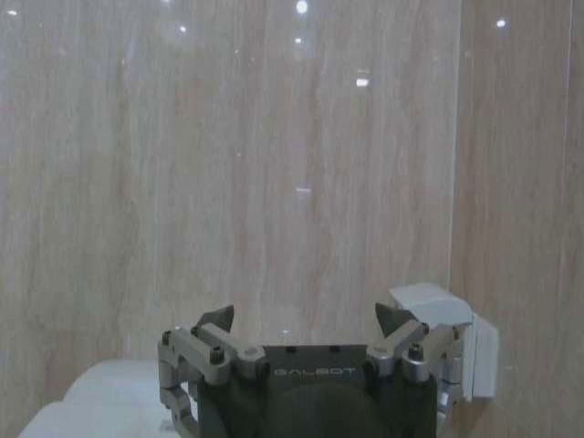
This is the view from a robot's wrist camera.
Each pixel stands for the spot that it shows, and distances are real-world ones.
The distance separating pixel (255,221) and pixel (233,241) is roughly 4.5 cm.
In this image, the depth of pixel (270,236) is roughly 49.2 cm.
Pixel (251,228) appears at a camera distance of 49.1 cm.
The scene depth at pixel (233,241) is 48.8 cm.
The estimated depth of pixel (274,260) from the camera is 49.1 cm.
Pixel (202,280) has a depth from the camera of 48.4 cm.
